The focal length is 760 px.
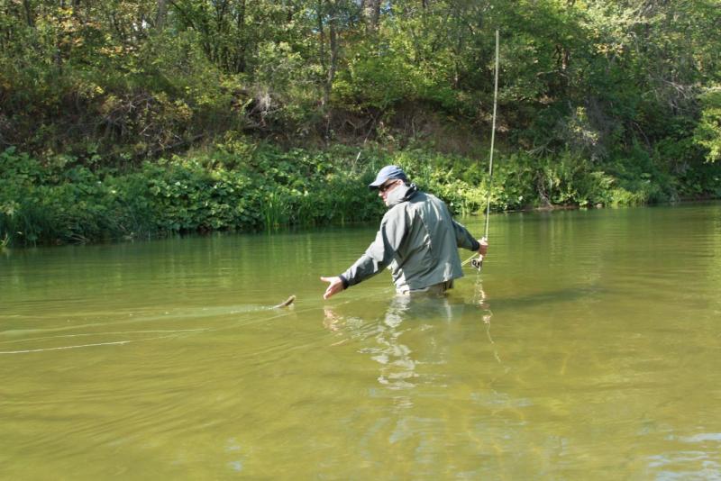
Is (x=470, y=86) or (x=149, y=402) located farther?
(x=470, y=86)

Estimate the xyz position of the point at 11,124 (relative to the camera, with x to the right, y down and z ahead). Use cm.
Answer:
(-966, -320, 2100)

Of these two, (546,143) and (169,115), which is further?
(546,143)

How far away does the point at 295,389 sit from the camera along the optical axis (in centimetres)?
418

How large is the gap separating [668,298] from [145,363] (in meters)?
4.55

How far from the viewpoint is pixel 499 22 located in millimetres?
27828

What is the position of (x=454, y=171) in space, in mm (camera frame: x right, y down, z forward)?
(3215, -2354, 25922)

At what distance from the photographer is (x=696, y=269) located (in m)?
8.68

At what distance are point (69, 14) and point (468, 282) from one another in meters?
18.0

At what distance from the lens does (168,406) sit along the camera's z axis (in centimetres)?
394

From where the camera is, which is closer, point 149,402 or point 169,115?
point 149,402

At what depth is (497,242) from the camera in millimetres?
13547

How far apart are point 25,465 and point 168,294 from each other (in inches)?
209

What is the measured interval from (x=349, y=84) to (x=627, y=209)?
10789 millimetres

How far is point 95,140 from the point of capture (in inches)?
865

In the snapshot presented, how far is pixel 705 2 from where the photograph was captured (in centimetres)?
3139

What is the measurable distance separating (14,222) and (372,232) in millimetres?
7716

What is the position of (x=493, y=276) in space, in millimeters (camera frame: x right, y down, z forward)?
(1582, 424, 9039)

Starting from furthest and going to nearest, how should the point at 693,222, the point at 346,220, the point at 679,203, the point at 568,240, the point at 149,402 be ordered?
1. the point at 679,203
2. the point at 346,220
3. the point at 693,222
4. the point at 568,240
5. the point at 149,402

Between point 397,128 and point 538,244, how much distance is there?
55.3ft

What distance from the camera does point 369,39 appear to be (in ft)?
91.8

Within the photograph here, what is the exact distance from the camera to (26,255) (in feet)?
46.4

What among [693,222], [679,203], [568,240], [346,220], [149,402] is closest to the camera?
[149,402]
